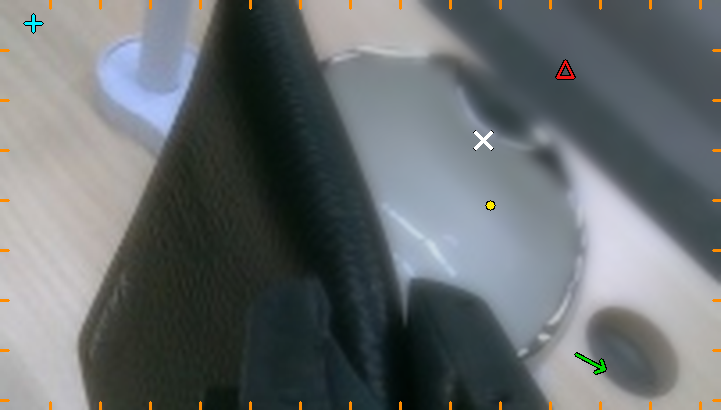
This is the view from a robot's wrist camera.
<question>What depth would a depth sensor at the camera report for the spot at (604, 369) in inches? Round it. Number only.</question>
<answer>15</answer>
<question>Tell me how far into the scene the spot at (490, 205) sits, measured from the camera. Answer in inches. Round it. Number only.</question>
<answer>11</answer>
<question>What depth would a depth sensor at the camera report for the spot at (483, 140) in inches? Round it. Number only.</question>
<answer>11</answer>
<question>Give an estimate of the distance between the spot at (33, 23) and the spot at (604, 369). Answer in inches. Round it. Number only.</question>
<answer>13</answer>
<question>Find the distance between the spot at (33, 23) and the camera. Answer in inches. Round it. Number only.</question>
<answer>15</answer>
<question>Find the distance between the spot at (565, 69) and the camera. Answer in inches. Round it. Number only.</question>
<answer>69</answer>
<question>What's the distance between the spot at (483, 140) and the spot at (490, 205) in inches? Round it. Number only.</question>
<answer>1</answer>
